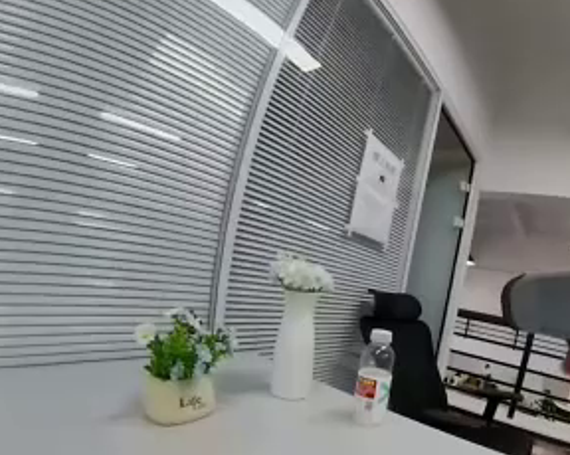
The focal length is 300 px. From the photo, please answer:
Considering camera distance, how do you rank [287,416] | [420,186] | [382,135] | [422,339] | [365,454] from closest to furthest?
1. [365,454]
2. [287,416]
3. [422,339]
4. [382,135]
5. [420,186]

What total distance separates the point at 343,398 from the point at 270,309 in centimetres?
53.8

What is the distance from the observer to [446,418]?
733mm

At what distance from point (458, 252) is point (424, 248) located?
0.536 metres

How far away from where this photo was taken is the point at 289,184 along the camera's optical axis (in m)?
1.186

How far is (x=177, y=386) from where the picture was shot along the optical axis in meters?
0.471

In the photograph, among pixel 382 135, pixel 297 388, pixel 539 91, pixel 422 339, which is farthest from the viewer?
pixel 539 91

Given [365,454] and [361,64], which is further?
[361,64]

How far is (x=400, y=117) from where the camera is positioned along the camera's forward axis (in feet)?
5.446

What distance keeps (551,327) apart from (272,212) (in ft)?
3.524

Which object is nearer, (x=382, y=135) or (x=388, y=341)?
(x=388, y=341)

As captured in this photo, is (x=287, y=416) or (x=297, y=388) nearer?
(x=287, y=416)

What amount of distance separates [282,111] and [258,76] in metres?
0.146

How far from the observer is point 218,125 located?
1018 millimetres

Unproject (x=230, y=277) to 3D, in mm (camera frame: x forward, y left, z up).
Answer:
(1025, 179, -157)

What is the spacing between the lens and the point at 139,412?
0.494 meters

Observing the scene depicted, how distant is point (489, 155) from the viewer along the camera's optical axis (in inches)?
99.49

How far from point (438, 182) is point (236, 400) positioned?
2.199 metres

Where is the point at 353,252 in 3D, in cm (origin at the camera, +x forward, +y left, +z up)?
(140.9, -31.0, -10.8)

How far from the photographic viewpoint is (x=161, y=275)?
89.7 cm

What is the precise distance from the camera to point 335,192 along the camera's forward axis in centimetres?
133.6

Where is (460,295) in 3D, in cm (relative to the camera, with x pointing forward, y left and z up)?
(229.4, -151.2, -53.6)

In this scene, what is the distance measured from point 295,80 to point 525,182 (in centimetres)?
225.6
